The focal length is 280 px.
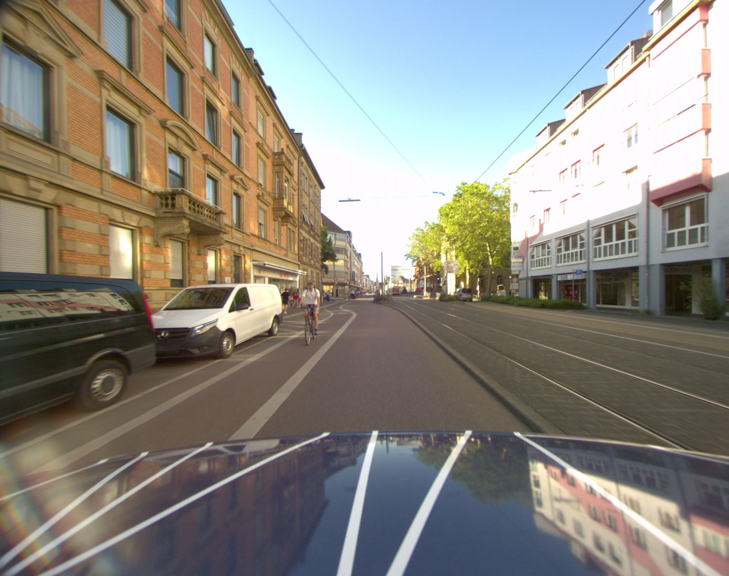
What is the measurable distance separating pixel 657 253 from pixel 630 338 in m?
11.2

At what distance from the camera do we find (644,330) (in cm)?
1128

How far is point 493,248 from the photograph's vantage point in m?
41.3

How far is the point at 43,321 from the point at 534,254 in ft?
112

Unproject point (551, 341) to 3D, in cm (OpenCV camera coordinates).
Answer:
(573, 165, 817)

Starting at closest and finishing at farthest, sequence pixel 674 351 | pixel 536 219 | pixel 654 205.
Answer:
1. pixel 674 351
2. pixel 654 205
3. pixel 536 219

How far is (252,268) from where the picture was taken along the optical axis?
18.5 meters

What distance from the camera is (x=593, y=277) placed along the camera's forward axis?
67.3ft

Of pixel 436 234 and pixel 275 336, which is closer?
pixel 275 336

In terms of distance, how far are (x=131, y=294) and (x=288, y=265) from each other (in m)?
21.1

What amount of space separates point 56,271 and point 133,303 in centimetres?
525

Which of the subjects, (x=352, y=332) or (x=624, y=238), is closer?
(x=352, y=332)

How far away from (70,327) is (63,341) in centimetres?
18

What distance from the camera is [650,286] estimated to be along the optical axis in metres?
15.9

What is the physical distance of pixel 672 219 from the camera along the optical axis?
16.0 metres

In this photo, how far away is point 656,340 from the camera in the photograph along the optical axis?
8.77 m

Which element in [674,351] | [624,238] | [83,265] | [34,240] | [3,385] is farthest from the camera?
[624,238]

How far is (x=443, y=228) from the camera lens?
44983 millimetres

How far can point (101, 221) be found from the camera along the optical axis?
28.6ft

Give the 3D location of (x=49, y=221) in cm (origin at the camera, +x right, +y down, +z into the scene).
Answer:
(-811, -171, 752)

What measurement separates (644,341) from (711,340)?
2813 millimetres

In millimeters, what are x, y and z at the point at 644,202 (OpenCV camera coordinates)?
(17336, -5282, 16442)

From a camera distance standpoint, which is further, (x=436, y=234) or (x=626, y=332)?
(x=436, y=234)
